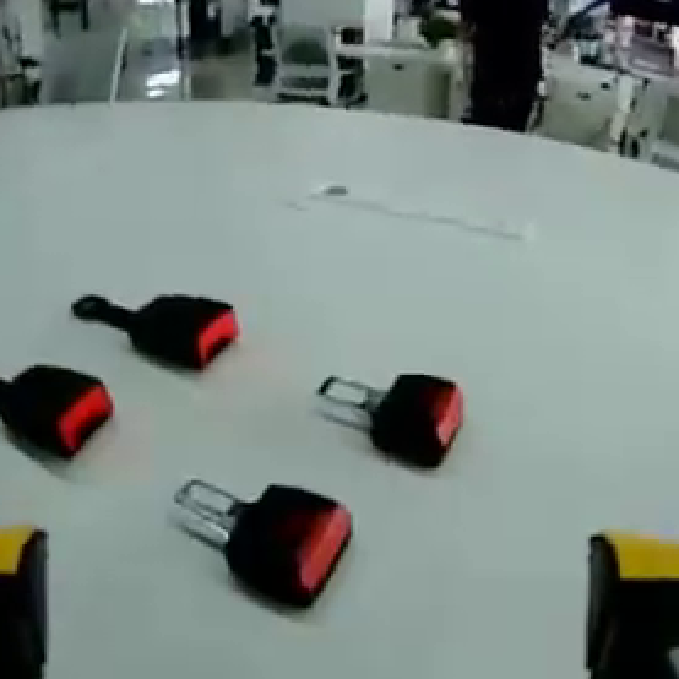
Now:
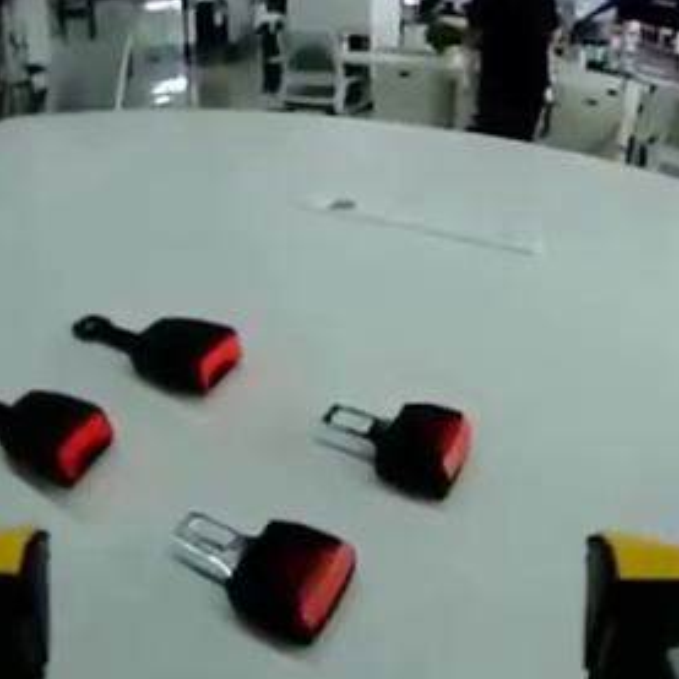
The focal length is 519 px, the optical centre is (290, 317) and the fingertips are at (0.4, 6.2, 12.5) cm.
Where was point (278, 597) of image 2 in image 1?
[276, 560]
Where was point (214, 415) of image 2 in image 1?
[211, 388]
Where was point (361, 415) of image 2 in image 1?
[356, 387]
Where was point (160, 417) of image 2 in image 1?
[158, 391]
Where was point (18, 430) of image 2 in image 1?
[18, 405]
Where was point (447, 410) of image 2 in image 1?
[440, 380]
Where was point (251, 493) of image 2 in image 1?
[248, 461]
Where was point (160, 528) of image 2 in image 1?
[159, 495]
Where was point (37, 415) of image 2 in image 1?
[38, 389]
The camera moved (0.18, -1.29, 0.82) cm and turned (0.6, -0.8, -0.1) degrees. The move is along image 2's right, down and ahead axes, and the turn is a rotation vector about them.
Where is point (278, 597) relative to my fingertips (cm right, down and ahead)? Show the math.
Match in image 1: (276, 560)
Lens distortion: too large to triangulate
Depth by eye ≈ 20.1 cm
Right of the camera ≈ -0.5 cm
Down from the camera ≈ 12.1 cm
From the fingertips = (right, down, depth) − fingertips = (-0.5, 12.1, 20.1) − (0.4, 6.2, 12.5) = (-0.9, 5.9, 7.6) cm
Is that point where the fingertips would close? no
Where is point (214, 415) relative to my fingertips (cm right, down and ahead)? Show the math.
Match in image 1: (211, 388)
Lens distortion: small
Corrected for the turn = (211, 388) rotated by (-0.6, 0.8, 0.1) degrees = (218, 393)
Parallax in y = 393 − 415 = -22 px
Pixels from centre = 393 − 317 = 76 px
Depth = (focal length × move down − pixels from centre × move ahead) / parallax = (519 × (-1.29) − 76 × 0.82) / (-22) = (-669.51 − 62.32) / (-22) = -731.83 / (-22) = 33.3 cm
Right of the camera ≈ -5.0 cm
Down from the camera ≈ 6.4 cm
From the fingertips = (right, down, depth) − fingertips = (-5.0, 6.4, 33.3) − (0.4, 6.2, 12.5) = (-5.4, 0.2, 20.8) cm
Is that point where the fingertips would close? no
